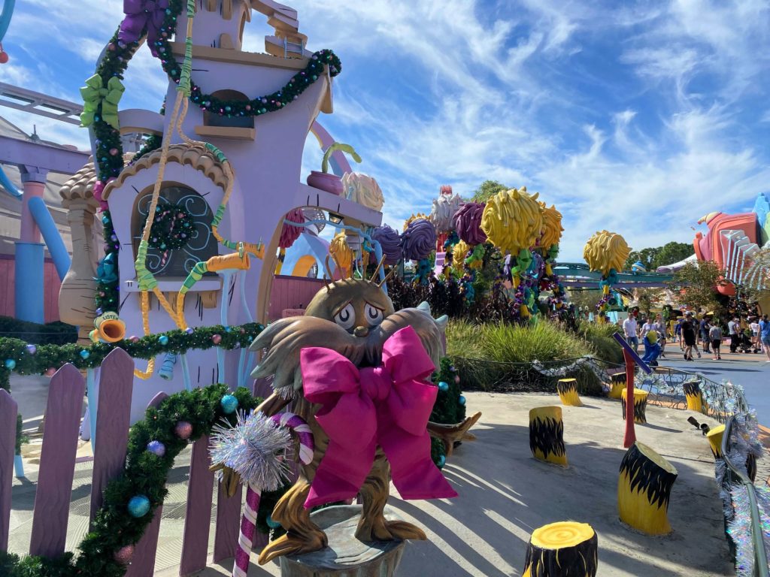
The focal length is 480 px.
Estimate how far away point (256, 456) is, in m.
1.83
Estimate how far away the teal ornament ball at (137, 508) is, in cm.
201.2
